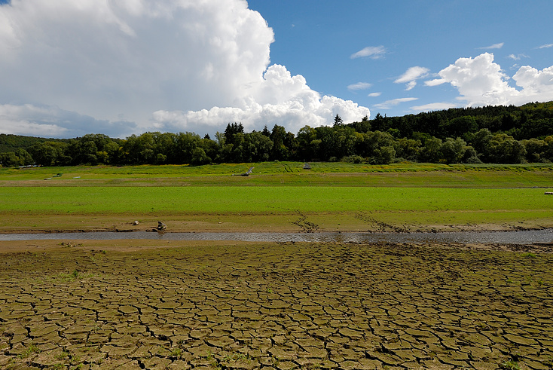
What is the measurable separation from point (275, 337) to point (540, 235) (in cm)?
2315

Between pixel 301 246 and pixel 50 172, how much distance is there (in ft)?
252

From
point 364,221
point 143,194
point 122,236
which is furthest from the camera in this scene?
point 143,194

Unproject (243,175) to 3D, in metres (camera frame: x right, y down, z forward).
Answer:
(-7.37, -2.10, 62.37)

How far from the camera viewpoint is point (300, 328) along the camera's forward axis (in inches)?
319

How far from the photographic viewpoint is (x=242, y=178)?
189 feet

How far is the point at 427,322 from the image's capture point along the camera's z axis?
879cm

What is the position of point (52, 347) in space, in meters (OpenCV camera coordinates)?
(-5.42, 3.90, 6.74)

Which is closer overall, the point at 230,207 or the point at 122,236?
the point at 122,236

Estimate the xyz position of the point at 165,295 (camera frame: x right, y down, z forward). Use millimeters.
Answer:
(-3845, 3761, 9834)

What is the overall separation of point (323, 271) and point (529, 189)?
49.0 meters

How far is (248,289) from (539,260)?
14803mm

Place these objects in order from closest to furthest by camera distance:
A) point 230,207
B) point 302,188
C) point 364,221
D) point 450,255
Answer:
point 450,255
point 364,221
point 230,207
point 302,188

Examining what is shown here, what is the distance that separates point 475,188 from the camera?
158 feet

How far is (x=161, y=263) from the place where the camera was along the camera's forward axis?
1351 centimetres

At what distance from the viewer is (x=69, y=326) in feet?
24.9

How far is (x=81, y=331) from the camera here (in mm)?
7361

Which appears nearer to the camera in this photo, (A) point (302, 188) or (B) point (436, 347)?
(B) point (436, 347)

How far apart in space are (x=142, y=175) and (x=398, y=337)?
209 ft

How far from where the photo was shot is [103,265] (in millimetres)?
12985

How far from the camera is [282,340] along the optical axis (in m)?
7.45

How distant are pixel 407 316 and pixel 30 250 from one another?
62.1ft
